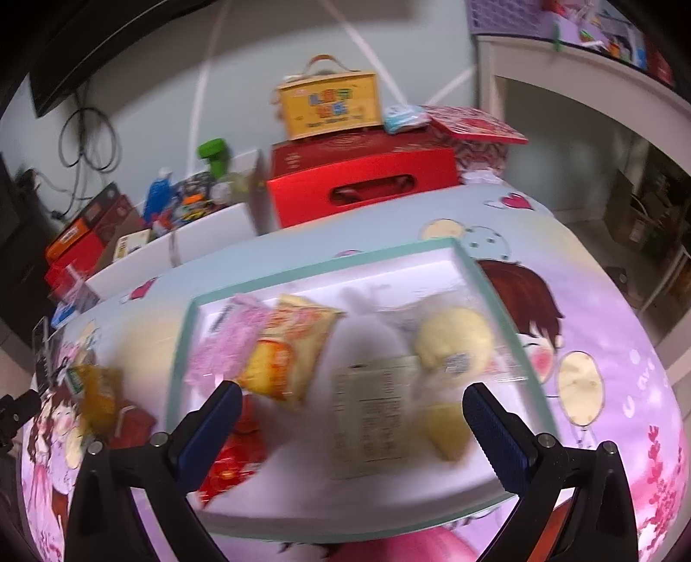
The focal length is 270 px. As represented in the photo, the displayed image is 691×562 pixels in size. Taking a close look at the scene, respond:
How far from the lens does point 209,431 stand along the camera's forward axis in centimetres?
7.5

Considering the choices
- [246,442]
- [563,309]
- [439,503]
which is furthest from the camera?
[563,309]

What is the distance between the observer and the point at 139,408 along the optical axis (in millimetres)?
205

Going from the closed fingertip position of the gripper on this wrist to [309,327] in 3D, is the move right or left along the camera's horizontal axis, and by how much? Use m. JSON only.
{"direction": "left", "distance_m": 0.032}

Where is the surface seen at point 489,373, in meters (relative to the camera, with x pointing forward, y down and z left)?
(0.185, 0.054, -0.111)

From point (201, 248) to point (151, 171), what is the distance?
40.9 cm

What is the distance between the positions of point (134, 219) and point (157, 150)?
206 millimetres

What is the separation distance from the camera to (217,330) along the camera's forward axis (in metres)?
0.211

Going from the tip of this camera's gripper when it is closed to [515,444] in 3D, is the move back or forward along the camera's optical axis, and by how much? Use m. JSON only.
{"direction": "back", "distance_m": 0.068}

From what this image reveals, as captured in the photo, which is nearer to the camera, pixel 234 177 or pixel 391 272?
pixel 391 272

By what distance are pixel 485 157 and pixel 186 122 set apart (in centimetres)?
70.4

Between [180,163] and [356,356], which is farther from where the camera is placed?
[180,163]

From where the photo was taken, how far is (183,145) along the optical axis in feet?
1.575

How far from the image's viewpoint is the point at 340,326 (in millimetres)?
238

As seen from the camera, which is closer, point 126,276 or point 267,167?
point 126,276

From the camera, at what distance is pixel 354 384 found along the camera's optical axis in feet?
0.597

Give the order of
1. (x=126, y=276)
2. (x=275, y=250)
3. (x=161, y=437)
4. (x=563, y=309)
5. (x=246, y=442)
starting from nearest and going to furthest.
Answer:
1. (x=161, y=437)
2. (x=246, y=442)
3. (x=563, y=309)
4. (x=275, y=250)
5. (x=126, y=276)

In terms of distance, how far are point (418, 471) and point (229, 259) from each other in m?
0.336

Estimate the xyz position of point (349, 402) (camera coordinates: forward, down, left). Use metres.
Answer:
(0.174, 0.067, 0.001)

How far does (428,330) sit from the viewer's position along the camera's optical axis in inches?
7.23

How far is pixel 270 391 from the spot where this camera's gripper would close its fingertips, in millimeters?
77

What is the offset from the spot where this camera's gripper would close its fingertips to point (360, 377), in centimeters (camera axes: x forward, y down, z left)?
(5.5, 1.5, -0.7)

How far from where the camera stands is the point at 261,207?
44.5 cm

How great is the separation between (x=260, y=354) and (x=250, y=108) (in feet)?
1.942

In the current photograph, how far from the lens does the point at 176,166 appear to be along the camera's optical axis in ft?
1.683

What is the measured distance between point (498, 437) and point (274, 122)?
68.6 centimetres

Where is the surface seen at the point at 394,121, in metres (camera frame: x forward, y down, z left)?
(0.435, -0.367, -0.089)
